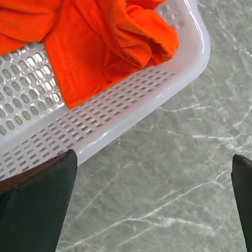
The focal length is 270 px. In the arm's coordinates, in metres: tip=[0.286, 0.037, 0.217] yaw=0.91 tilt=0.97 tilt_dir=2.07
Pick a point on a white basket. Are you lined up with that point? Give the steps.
White basket: at (186, 63)
Spot straight below the gripper: (99, 144)
Error right in the image ~ 0.094 m
Error up in the image ~ 0.083 m
Image right, in the arm's axes = (cos(yaw), sin(yaw)) = (cos(0.91), sin(0.91)) = (0.614, 0.790)
Image up, in the arm's axes = (-sin(yaw), cos(yaw)) = (-0.790, 0.614)
Move = error right * image right + error up * image up = 0.094 * (0.614, 0.790) + 0.083 * (-0.790, 0.614) = (-0.008, 0.125) m
New position = tip + move = (0.286, 0.037) + (-0.008, 0.125) = (0.278, 0.162) m
Distance to move = sqrt((-0.008)**2 + 0.125**2) = 0.125 m
Lined up (within 0.02 m)? 0.125 >= 0.02, so no
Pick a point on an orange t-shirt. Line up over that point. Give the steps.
Orange t-shirt: at (82, 8)
Spot straight below the gripper: (99, 144)
Error right in the image ~ 0.002 m
Error up in the image ~ 0.147 m
Image right, in the arm's axes = (cos(yaw), sin(yaw)) = (cos(0.91), sin(0.91)) = (0.614, 0.790)
Image up, in the arm's axes = (-sin(yaw), cos(yaw)) = (-0.790, 0.614)
Move = error right * image right + error up * image up = 0.002 * (0.614, 0.790) + 0.147 * (-0.790, 0.614) = (-0.115, 0.092) m
New position = tip + move = (0.286, 0.037) + (-0.115, 0.092) = (0.171, 0.129) m
Distance to move = sqrt((-0.115)**2 + 0.092**2) = 0.147 m
Lined up before the move (within 0.02 m)? 0.147 >= 0.02, so no
